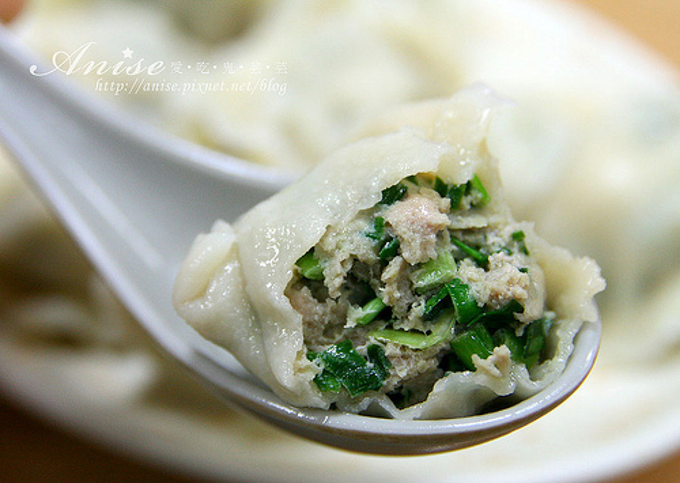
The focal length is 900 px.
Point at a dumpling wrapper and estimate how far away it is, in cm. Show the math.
Position in the image: (333, 196)
Edges: (174, 294), (590, 261)
Size in the image = sqrt((590 - 174)^2 + (294 - 261)^2) = 417 px
Actual size ≈ 4.9 cm
Distance from the camera = focal length * actual size / size in the image = 900 * 4.9 / 417 = 10.6 cm
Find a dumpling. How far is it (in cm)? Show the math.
Position in the image: (395, 278)
Edges: (174, 294), (599, 270)
Size in the image = sqrt((599 - 174)^2 + (294 - 270)^2) = 426 px
Actual size ≈ 4.9 cm
Distance from the camera = focal length * actual size / size in the image = 900 * 4.9 / 426 = 10.4 cm
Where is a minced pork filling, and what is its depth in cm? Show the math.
Position in the image: (419, 291)
Edges: (305, 321), (536, 264)
Size in the image = sqrt((536 - 305)^2 + (321 - 264)^2) = 238 px
Actual size ≈ 2.7 cm
Distance from the camera = focal length * actual size / size in the image = 900 * 2.7 / 238 = 10.2 cm
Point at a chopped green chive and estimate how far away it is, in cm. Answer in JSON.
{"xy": [351, 369], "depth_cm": 10.2}
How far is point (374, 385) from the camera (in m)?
0.102
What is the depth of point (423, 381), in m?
0.105
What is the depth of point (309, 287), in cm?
10.6
